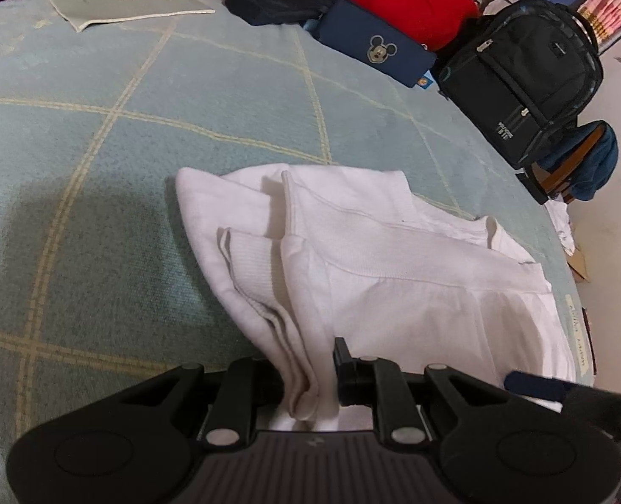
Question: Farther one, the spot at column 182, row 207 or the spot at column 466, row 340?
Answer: the spot at column 466, row 340

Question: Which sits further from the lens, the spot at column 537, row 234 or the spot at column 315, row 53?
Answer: the spot at column 537, row 234

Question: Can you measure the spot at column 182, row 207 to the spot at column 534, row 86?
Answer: roughly 0.729 m

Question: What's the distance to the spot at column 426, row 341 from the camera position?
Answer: roughly 0.182 m

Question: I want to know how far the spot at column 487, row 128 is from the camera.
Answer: roughly 0.579 m

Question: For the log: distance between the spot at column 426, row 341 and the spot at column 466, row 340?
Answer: roughly 0.043 m

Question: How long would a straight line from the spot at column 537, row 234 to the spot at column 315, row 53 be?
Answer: roughly 0.483 m

